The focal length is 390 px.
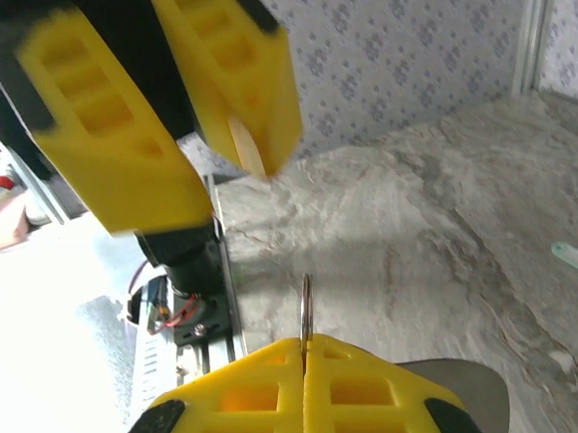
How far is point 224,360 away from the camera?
441 millimetres

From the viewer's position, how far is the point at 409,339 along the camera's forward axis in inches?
16.19

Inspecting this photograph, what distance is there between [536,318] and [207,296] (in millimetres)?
383

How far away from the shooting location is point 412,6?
2.343 ft

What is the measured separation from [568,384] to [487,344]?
0.071 metres

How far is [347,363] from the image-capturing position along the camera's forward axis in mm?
77

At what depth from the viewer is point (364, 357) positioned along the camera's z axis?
0.079 meters

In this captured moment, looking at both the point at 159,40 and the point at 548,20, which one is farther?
the point at 548,20

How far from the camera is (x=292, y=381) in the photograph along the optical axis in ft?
0.232

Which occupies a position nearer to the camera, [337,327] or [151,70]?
[151,70]

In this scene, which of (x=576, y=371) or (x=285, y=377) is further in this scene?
(x=576, y=371)

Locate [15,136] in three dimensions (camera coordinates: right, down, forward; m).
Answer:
(-0.094, -0.027, 0.135)

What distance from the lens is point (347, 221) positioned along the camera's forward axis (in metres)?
0.589

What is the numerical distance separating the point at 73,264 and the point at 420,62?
0.749 m

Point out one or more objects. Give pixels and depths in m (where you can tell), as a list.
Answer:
- desk (408, 219): 0.563 m
- mint-green key (575, 257): 0.445 m
- thin keyring (305, 309)

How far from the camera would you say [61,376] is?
1.551 feet

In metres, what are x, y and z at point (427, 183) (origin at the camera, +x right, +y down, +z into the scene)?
(0.224, -0.053, 0.622)

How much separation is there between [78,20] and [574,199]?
2.024 feet
